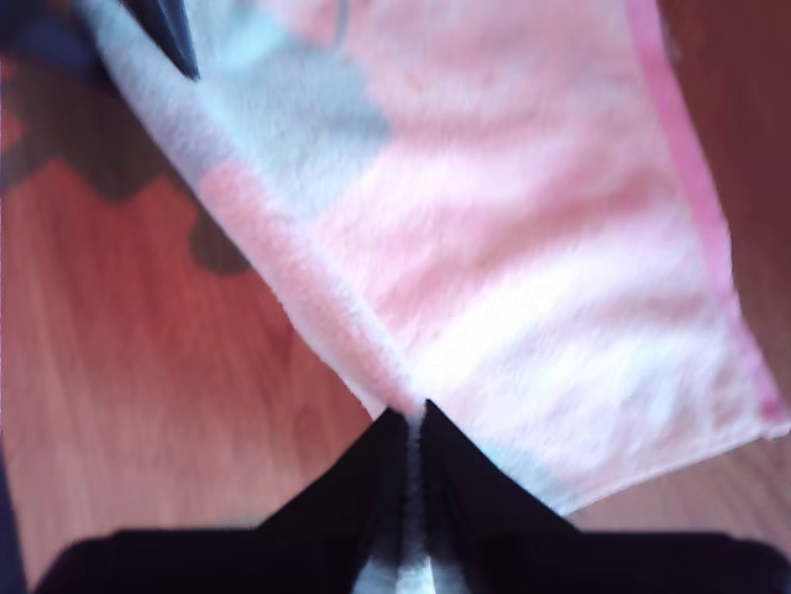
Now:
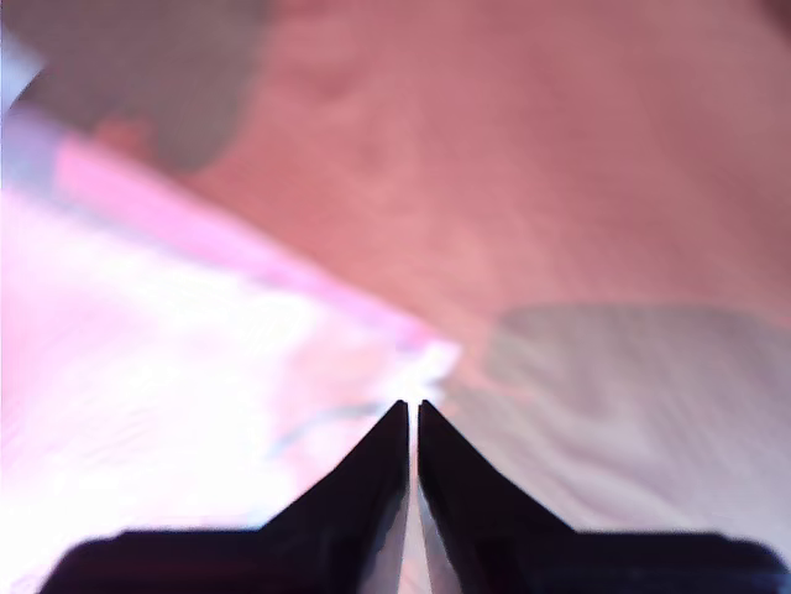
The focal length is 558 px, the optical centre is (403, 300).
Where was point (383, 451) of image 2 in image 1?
on the gripper
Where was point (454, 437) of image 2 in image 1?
on the gripper
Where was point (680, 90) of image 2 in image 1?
out of view
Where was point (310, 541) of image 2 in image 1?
on the gripper
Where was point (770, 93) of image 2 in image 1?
out of view
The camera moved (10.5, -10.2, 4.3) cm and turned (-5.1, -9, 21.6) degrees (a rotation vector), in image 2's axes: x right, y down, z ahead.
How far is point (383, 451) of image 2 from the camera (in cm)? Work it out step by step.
In image 1: it moves with the camera, so can't triangulate
Depth by eye ≈ 10.3 cm
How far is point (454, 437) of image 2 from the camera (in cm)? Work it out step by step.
In image 1: it moves with the camera, so can't triangulate
Depth by eye ≈ 10.8 cm
